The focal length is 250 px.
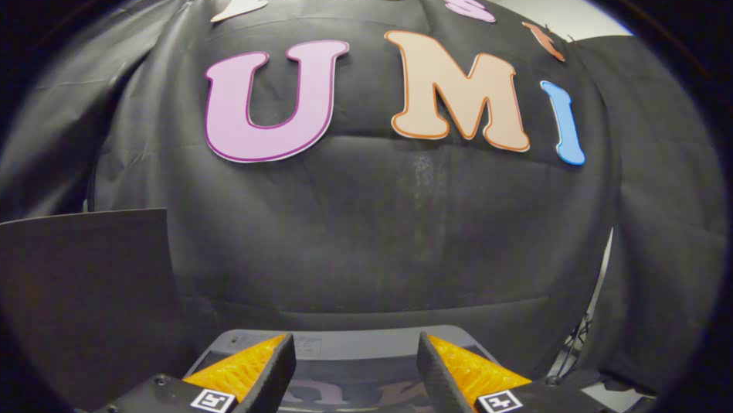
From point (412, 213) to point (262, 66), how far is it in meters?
0.430

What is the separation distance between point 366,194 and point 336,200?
0.167 ft

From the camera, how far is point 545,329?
1.587 ft

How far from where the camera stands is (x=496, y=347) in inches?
18.21

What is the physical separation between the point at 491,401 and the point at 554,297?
65.2 cm

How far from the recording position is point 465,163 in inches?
17.36

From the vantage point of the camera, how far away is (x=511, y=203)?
45.9cm

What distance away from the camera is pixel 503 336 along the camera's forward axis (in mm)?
465

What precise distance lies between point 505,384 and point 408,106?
458 mm

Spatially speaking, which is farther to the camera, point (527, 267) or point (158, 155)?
point (527, 267)

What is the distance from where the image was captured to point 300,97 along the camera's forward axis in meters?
0.392

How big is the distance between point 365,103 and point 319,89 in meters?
0.086

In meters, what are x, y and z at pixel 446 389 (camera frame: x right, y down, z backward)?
(0.035, 0.086, -0.075)

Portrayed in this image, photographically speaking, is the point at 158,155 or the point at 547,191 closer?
the point at 158,155

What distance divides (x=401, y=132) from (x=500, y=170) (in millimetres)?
215

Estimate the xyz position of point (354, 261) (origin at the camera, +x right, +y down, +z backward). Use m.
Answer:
(-0.020, 0.107, -0.421)

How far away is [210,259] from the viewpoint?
0.389 meters

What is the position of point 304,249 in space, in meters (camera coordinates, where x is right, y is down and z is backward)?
(-0.104, 0.081, -0.410)

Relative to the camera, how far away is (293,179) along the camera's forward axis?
403 mm

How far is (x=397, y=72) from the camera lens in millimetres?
420
